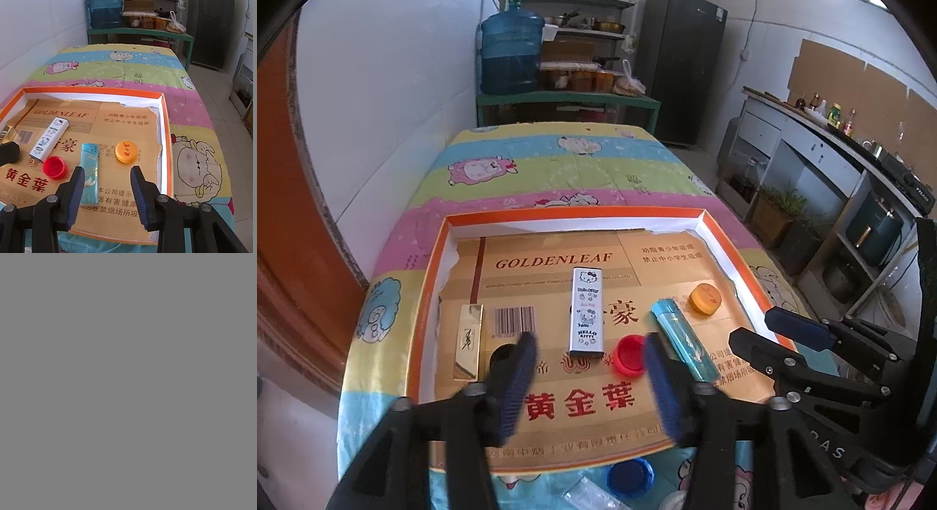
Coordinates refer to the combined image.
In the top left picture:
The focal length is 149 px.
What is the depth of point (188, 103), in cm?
27.7
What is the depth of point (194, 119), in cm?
24.4
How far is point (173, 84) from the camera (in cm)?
32.9
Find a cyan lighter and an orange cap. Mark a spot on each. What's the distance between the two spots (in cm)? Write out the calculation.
Cyan lighter: at (89, 175), depth ≈ 16.8 cm
Orange cap: at (127, 152), depth ≈ 18.6 cm
Gap in the image plane ≈ 5.2 cm
Depth gap = 18.6 - 16.8 = 1.8 cm
Total distance = √(gap in the image plane² + depth gap²) = √(5.2² + 1.8²) = 5.5 cm
